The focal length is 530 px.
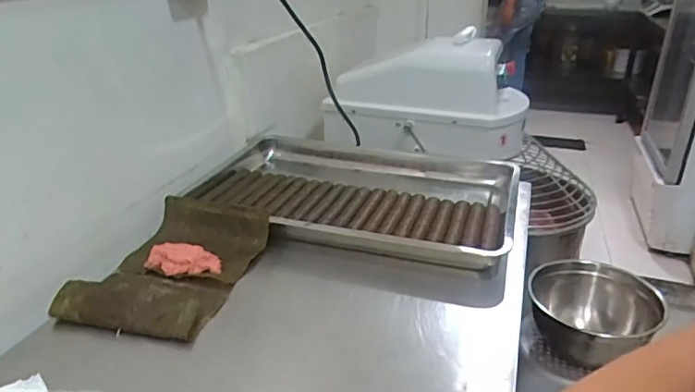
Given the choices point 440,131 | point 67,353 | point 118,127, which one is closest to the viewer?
point 67,353

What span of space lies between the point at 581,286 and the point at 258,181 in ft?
2.550

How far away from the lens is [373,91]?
4.362 ft

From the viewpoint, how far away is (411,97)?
1321 mm

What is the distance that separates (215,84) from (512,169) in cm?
63.7

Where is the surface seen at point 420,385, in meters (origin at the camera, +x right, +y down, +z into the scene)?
(0.084, 0.216, 0.609)

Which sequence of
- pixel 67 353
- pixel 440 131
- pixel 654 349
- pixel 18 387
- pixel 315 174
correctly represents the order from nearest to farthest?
pixel 654 349 → pixel 18 387 → pixel 67 353 → pixel 315 174 → pixel 440 131

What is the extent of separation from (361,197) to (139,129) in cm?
41.7

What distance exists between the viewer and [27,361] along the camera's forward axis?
0.644m

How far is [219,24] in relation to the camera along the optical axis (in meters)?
1.124

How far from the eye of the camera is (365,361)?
2.135ft

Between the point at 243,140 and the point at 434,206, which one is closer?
the point at 434,206

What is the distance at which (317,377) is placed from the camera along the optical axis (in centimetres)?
63.1

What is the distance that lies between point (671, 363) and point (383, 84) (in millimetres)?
1074

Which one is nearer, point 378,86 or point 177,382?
point 177,382

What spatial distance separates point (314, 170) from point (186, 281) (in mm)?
480

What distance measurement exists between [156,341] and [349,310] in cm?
25.8

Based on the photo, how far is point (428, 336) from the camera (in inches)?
27.20

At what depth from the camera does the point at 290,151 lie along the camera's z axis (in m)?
1.253

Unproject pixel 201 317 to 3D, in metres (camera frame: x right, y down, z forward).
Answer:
(-0.196, 0.164, 0.719)

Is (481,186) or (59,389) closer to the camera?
(59,389)

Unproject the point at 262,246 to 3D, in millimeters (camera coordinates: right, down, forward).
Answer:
(-139, 82, 869)

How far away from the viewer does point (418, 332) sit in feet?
2.289
